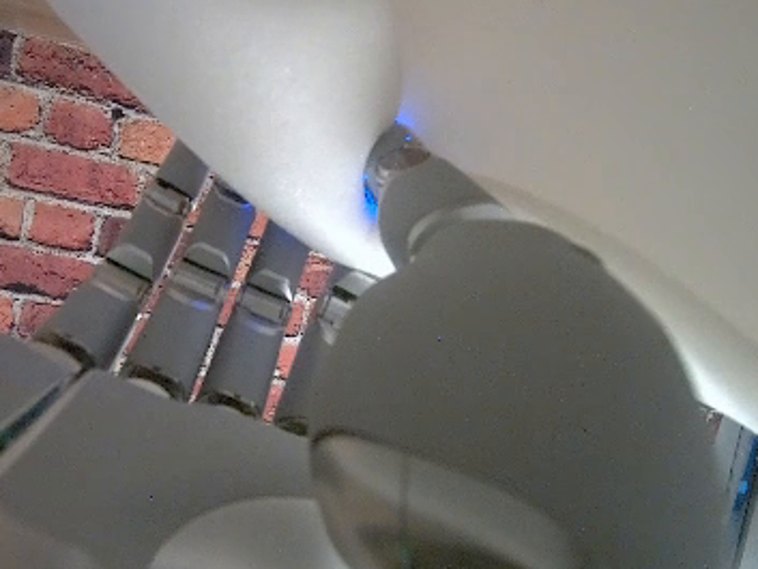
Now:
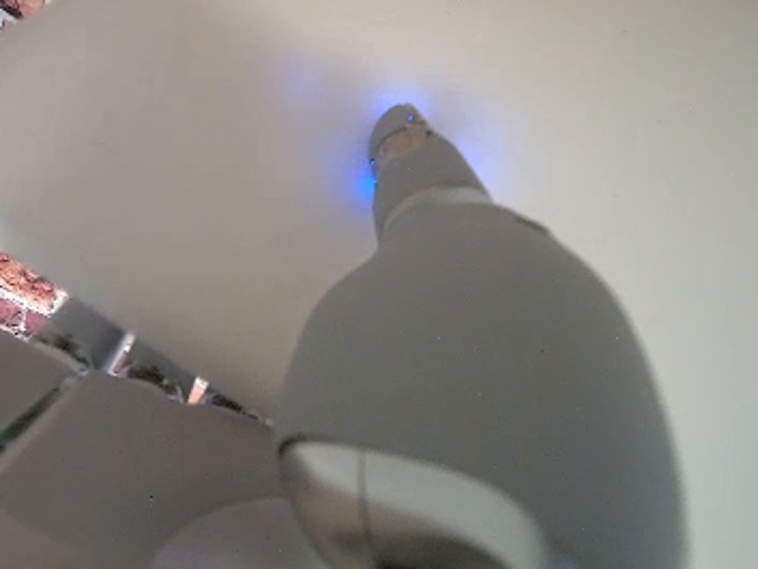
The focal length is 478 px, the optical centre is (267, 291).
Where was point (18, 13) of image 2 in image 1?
[2, 234]
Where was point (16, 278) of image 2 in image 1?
hidden
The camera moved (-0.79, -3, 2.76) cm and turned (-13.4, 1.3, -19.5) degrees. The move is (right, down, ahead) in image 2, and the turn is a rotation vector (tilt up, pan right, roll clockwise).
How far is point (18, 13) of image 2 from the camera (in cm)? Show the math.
Match in image 1: (2, 234)
Lens distortion: small, but non-square pixels can throw off triangulation
Estimated depth ~ 60.5 cm
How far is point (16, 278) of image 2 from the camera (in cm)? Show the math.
Match in image 1: hidden, so can't triangulate
Estimated depth ~ 73.9 cm
